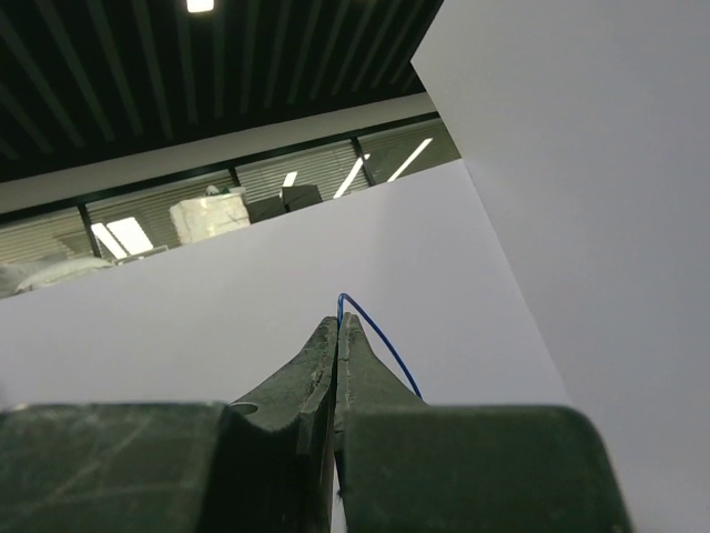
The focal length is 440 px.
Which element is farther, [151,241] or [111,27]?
[151,241]

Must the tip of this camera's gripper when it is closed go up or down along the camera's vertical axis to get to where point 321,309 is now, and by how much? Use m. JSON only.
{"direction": "down", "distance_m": 0.058}

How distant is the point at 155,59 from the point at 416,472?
1.94 meters

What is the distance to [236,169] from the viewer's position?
2.27 meters

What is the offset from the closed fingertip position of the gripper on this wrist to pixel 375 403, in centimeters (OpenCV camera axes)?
(0.8, 0.4, -7.3)

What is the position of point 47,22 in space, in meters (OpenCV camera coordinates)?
(-0.943, -0.750, 1.320)

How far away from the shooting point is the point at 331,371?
0.10 metres

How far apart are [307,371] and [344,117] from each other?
2507 mm

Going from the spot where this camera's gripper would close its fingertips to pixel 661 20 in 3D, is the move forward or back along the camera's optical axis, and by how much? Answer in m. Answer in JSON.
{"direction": "forward", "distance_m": 0.377}

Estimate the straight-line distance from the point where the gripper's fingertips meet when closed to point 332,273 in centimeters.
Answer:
72.8

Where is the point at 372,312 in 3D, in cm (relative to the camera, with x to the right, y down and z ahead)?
(3.0, 8.6, 88.1)

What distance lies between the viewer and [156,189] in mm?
2114

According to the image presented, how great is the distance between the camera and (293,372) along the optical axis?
95 millimetres

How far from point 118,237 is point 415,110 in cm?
174.5

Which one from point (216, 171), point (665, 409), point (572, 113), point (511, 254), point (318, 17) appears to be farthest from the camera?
point (216, 171)

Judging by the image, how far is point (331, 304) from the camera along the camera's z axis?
0.86m

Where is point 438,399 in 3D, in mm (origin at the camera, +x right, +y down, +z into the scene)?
(165, 262, 886)

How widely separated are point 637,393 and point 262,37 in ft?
5.68

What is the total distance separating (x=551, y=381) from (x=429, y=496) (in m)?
1.04

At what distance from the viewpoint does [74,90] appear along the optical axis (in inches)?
63.77

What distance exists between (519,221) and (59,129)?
185.5cm

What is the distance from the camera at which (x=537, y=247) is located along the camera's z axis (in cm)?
87.2

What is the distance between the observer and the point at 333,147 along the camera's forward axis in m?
2.44

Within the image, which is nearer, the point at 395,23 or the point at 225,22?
the point at 225,22

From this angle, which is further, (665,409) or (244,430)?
(665,409)

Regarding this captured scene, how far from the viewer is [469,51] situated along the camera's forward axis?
83.1 cm

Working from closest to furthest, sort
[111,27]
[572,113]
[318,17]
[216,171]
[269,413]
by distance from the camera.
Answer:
1. [269,413]
2. [572,113]
3. [111,27]
4. [318,17]
5. [216,171]
